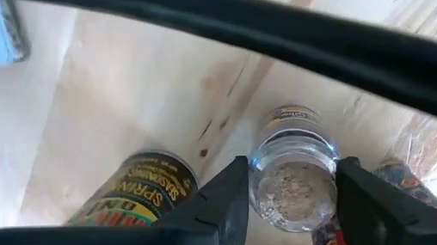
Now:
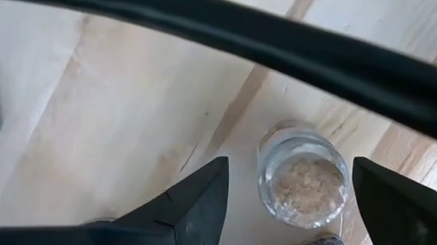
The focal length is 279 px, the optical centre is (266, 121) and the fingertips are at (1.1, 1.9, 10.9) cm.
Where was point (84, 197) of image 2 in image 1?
[127, 129]
